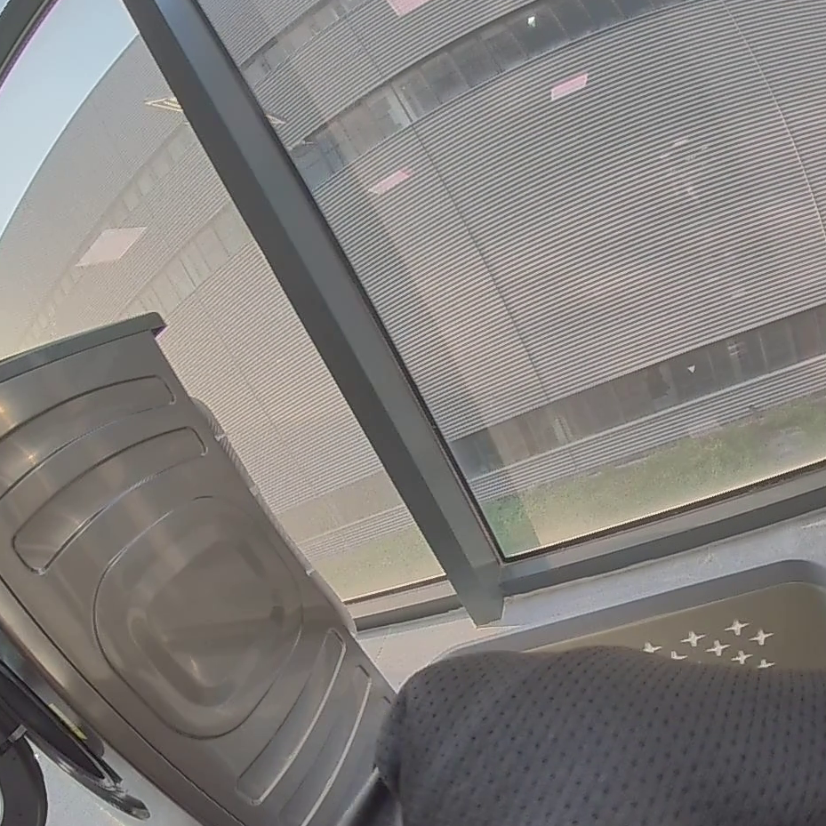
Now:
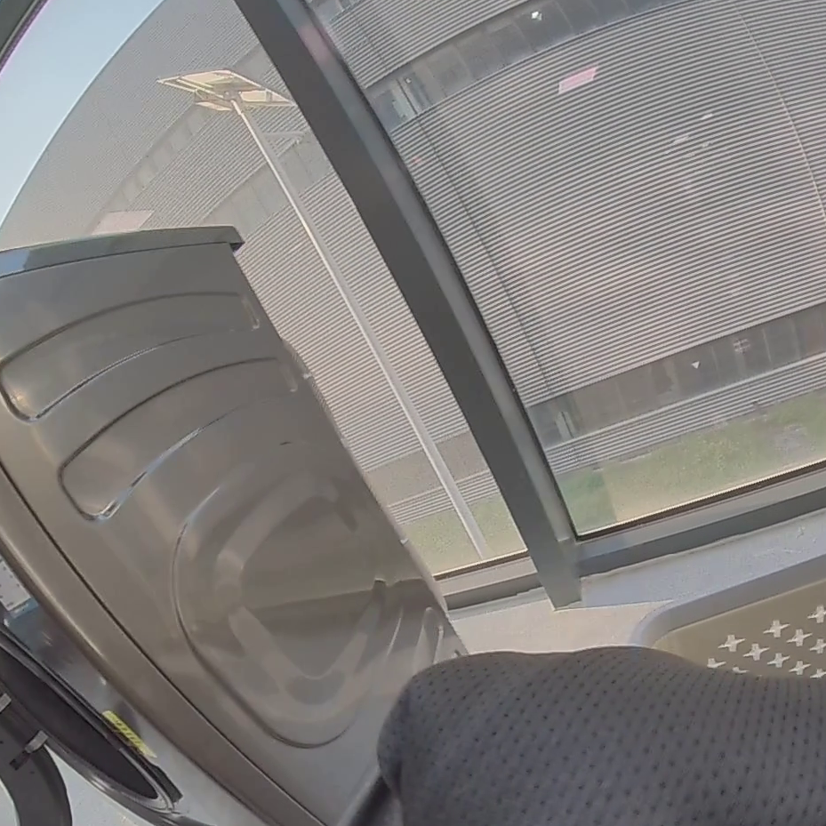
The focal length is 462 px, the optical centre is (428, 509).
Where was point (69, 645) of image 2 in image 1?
[24, 657]
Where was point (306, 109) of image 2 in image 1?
[224, 176]
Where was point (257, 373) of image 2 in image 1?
[174, 441]
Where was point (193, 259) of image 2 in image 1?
[123, 351]
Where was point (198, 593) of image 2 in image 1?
[116, 621]
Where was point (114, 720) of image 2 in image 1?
[66, 719]
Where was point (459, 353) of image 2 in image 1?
[371, 400]
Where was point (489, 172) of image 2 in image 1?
[403, 227]
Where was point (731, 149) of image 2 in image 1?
[633, 191]
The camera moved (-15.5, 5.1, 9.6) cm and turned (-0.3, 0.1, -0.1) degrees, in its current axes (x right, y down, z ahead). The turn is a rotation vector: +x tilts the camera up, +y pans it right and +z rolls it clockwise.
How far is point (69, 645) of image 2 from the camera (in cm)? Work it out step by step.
Same point in image 1: (24, 657)
Lens distortion: too large to triangulate
Depth ≈ 24.6 cm
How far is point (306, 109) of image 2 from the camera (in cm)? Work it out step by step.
Same point in image 1: (224, 176)
Lens distortion: too large to triangulate
Depth ≈ 57.2 cm
